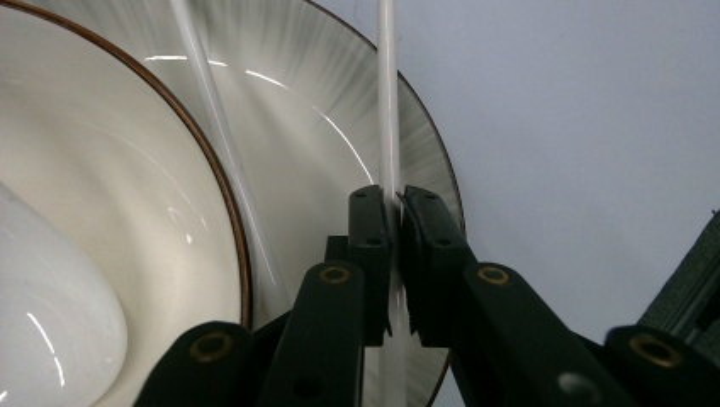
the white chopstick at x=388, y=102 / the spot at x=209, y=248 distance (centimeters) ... 7.3
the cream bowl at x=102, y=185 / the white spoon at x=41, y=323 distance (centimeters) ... 4.0
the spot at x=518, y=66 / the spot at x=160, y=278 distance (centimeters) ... 16.5
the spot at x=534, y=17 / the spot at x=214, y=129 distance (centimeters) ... 14.9
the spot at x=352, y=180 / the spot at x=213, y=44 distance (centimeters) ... 6.9
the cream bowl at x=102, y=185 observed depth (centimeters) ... 10.9
